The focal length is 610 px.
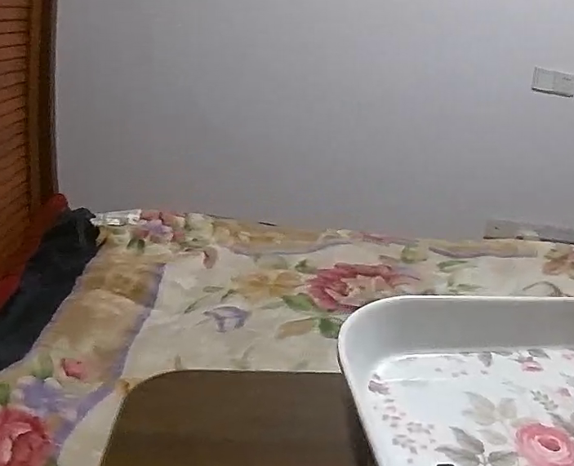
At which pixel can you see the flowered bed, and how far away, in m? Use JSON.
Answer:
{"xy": [260, 281], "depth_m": 1.247}

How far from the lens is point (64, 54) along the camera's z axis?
6.785 ft

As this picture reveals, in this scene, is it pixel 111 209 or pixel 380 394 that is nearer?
pixel 380 394

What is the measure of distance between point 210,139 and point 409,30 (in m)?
0.781

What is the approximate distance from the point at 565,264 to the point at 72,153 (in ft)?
5.674

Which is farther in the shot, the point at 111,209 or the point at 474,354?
the point at 111,209

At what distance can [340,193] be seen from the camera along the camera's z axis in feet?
7.231

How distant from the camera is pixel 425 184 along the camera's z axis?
7.174ft

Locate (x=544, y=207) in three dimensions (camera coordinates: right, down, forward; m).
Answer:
(0.971, -0.117, 2.194)

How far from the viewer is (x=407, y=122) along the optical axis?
2.116m

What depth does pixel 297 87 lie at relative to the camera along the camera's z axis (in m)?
2.091

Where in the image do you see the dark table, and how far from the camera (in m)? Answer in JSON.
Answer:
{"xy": [228, 445], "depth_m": 0.373}

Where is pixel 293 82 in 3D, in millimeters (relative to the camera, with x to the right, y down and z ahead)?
(8, -524, 2084)

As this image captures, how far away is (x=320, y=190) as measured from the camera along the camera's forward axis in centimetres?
220.4

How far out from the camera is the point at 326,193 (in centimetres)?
220.5

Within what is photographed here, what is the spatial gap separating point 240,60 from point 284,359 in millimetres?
1371

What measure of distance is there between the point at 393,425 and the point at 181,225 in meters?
1.280

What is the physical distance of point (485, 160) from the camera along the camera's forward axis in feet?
7.052

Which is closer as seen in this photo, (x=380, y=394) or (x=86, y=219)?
(x=380, y=394)
